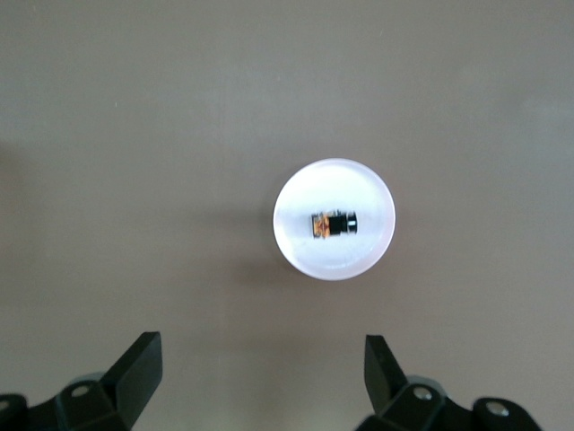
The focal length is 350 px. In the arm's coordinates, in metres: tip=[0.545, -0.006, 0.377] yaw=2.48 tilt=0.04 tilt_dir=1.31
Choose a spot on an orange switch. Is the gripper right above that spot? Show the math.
Orange switch: at (334, 224)
Where the gripper would land: (275, 219)
Error right in the image ≈ 0.086 m
Error up in the image ≈ -0.006 m
Image right, in the arm's axes = (cos(yaw), sin(yaw)) = (cos(2.48), sin(2.48)) = (-0.789, 0.614)
Image up, in the arm's axes = (-sin(yaw), cos(yaw)) = (-0.614, -0.789)
Move = error right × image right + error up × image up = 0.086 × (-0.789, 0.614) + (-0.006) × (-0.614, -0.789) = (-0.064, 0.058) m
Target = tip + move = (0.545, -0.006) + (-0.064, 0.058) = (0.481, 0.052) m
Length of the move = √((-0.064)² + 0.058²) = 0.086 m
Lined up (within 0.02 m)? 0.086 ≥ 0.02, so no
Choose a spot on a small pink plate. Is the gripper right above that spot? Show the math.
Small pink plate: at (332, 260)
Where the gripper would land: (275, 219)
Error right in the image ≈ 0.088 m
Error up in the image ≈ -0.071 m
Image right, in the arm's axes = (cos(yaw), sin(yaw)) = (cos(2.48), sin(2.48)) = (-0.789, 0.614)
Image up, in the arm's axes = (-sin(yaw), cos(yaw)) = (-0.614, -0.789)
Move = error right × image right + error up × image up = 0.088 × (-0.789, 0.614) + (-0.071) × (-0.614, -0.789) = (-0.026, 0.110) m
Target = tip + move = (0.545, -0.006) + (-0.026, 0.110) = (0.519, 0.104) m
Length of the move = √((-0.026)² + 0.110²) = 0.113 m
Lined up (within 0.02 m)? 0.113 ≥ 0.02, so no
